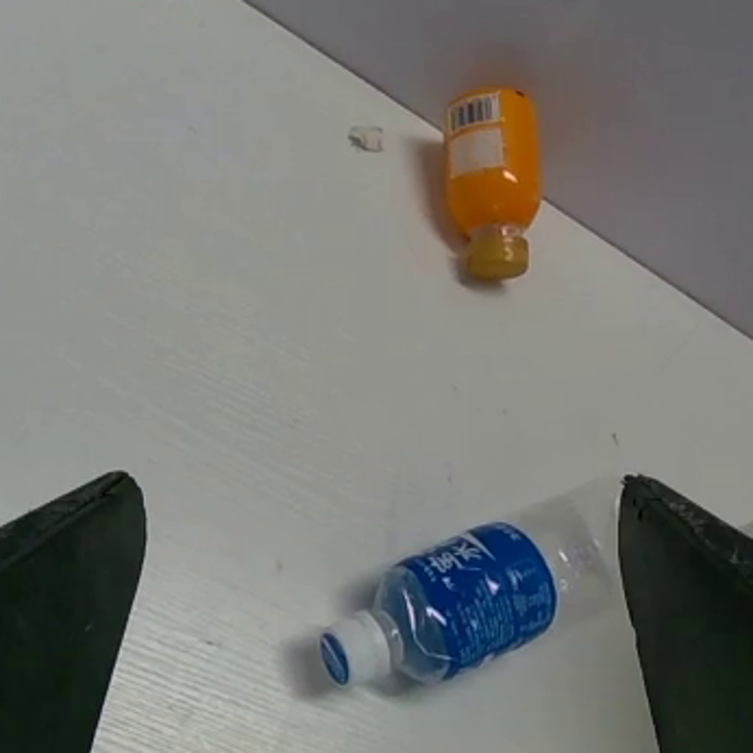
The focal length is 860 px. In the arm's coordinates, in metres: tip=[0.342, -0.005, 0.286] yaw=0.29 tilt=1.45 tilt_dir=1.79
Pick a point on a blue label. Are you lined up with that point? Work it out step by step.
Blue label: at (490, 584)
Where the gripper would land if lowered straight down: (72, 732)
Error right in the image ≈ 0.166 m
Error up in the image ≈ 0.074 m
Image right, in the arm's axes = (cos(yaw), sin(yaw)) = (cos(0.29), sin(0.29)) = (0.958, 0.286)
Image up, in the arm's axes = (-sin(yaw), cos(yaw)) = (-0.286, 0.958)
Move = error right × image right + error up × image up = 0.166 × (0.958, 0.286) + 0.074 × (-0.286, 0.958) = (0.138, 0.118) m
Target = tip + move = (0.342, -0.005) + (0.138, 0.118) = (0.480, 0.113) m
Length of the move = √(0.138² + 0.118²) = 0.182 m
Lined up (within 0.02 m)? 0.182 ≥ 0.02, so no
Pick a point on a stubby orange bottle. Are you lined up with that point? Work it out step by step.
Stubby orange bottle: at (490, 127)
Where the gripper would land if lowered straight down: (72, 732)
Error right in the image ≈ 0.167 m
Error up in the image ≈ 0.372 m
Image right, in the arm's axes = (cos(yaw), sin(yaw)) = (cos(0.29), sin(0.29)) = (0.958, 0.286)
Image up, in the arm's axes = (-sin(yaw), cos(yaw)) = (-0.286, 0.958)
Move = error right × image right + error up × image up = 0.167 × (0.958, 0.286) + 0.372 × (-0.286, 0.958) = (0.054, 0.404) m
Target = tip + move = (0.342, -0.005) + (0.054, 0.404) = (0.396, 0.399) m
Length of the move = √(0.054² + 0.404²) = 0.408 m
Lined up (within 0.02 m)? 0.408 ≥ 0.02, so no
